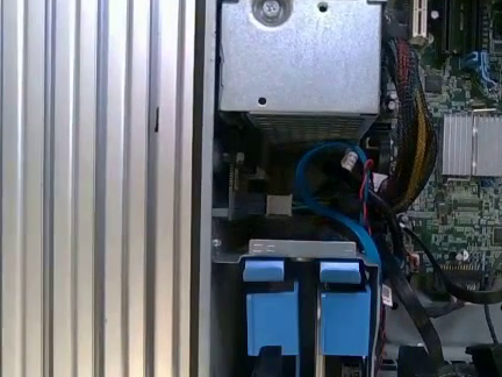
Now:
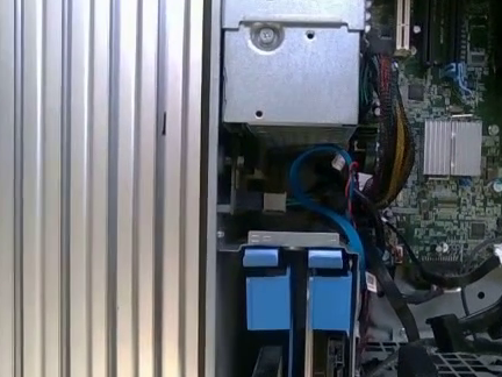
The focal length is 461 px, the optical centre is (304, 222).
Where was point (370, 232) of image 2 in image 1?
[384, 238]
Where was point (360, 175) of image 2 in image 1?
[375, 175]
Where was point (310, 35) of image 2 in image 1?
[323, 8]
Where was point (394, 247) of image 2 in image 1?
[410, 254]
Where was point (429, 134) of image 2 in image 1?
[448, 130]
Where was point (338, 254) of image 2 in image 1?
[355, 266]
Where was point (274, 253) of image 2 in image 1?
[280, 265]
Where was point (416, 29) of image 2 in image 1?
[434, 15]
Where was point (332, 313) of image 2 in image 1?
[348, 335]
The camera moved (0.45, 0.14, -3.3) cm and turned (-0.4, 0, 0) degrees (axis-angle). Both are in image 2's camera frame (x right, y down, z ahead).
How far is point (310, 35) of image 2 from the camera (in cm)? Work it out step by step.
In image 1: (323, 8)
Lens distortion: small
Corrected for the turn = (323, 8) rotated by (0.4, 0, 0) degrees = (323, 4)
Disparity in y = 4 − 35 = -31 px
Pixels from centre = 4 − 222 = -218 px
Depth = (focal length × move down − pixels from centre × move ahead) ÷ disparity = (461 × 0.14 − (-218) × (-3.3)) ÷ (-31) = (64.54 − 719.4) ÷ (-31) = -654.86 ÷ (-31) = 21.1 cm
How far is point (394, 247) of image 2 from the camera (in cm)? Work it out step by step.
In image 1: (410, 254)
Lens distortion: small
Corrected for the turn = (410, 254) rotated by (0.4, 0, 0) degrees = (410, 251)
Disparity in x = 410 − 394 = 16 px
Pixels from centre = 410 − 304 = 106 px
Depth = (focal length × move right − pixels from centre × move ahead) ÷ disparity = (461 × 0.45 − 106 × (-3.3)) ÷ 16 = (207.45 − (-349.8)) ÷ 16 = 557.25 ÷ 16 = 34.8 cm
